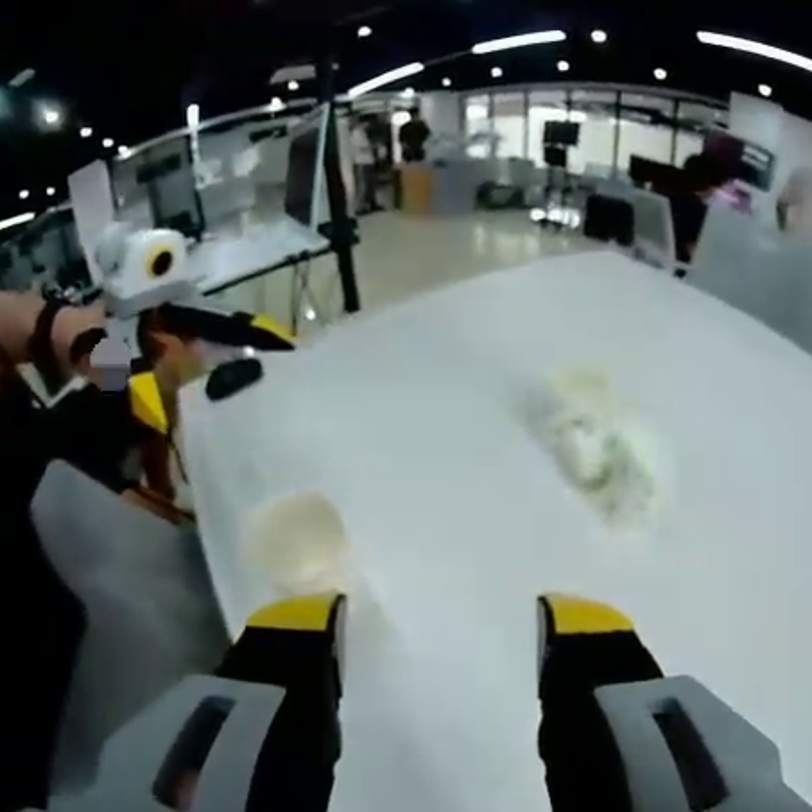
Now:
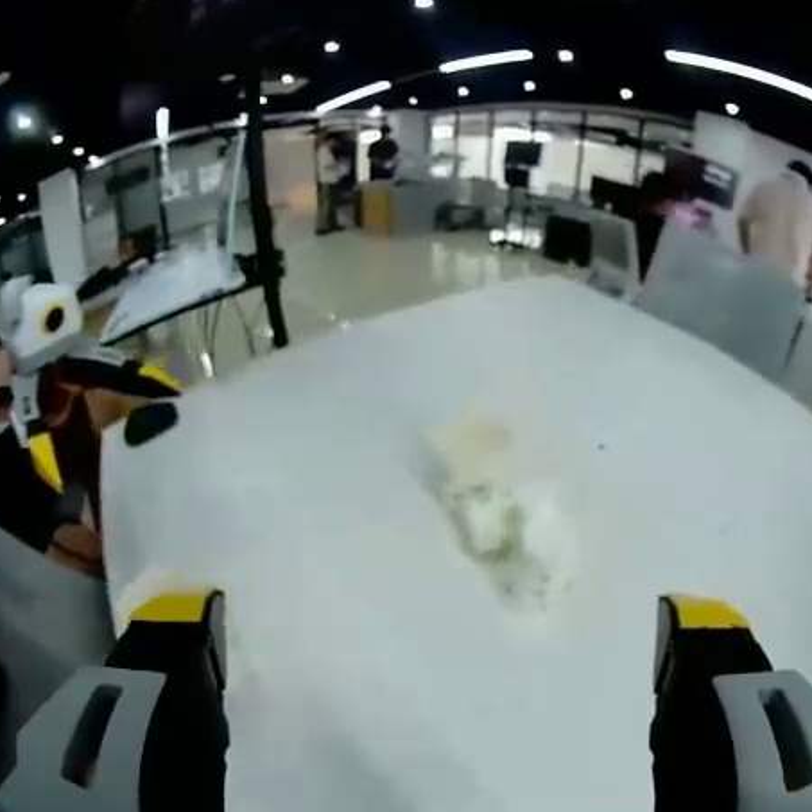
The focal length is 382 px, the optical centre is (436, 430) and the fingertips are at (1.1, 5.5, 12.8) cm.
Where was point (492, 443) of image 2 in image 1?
[590, 384]
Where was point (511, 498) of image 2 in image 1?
[610, 430]
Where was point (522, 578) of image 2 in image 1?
[625, 497]
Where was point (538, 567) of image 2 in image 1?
[643, 484]
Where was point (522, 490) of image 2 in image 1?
[619, 425]
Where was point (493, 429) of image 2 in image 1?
[589, 372]
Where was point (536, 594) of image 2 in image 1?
[640, 509]
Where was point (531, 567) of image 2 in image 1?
[637, 483]
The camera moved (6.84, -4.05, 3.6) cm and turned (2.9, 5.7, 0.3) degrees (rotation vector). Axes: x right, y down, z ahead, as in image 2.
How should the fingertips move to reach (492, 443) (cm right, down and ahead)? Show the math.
Same point in image 1: (590, 384)
Lens distortion: too large to triangulate
Depth by eye ≈ 34.5 cm
Right of the camera = (x - centre x) × depth / focal length = (492 - 436) × 34.5 / 382 = 5.1 cm
Down from the camera = (y - centre y) × depth / focal length = (443 - 430) × 34.5 / 382 = 1.2 cm
From the fingertips = (right, down, depth) - fingertips = (5.1, 1.2, 34.5) - (1.1, 5.5, 12.8) = (4.0, -4.3, 21.7) cm
Would closing now pinch that exact spot? no
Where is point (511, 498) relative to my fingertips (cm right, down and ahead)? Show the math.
Same point in image 1: (610, 430)
Lens distortion: too large to triangulate
Depth by eye ≈ 32.1 cm
Right of the camera = (x - centre x) × depth / focal length = (511 - 436) × 32.1 / 382 = 6.3 cm
Down from the camera = (y - centre y) × depth / focal length = (498 - 430) × 32.1 / 382 = 5.7 cm
From the fingertips = (right, down, depth) - fingertips = (6.3, 5.7, 32.1) - (1.1, 5.5, 12.8) = (5.2, 0.2, 19.3) cm
Would closing now pinch that exact spot? no
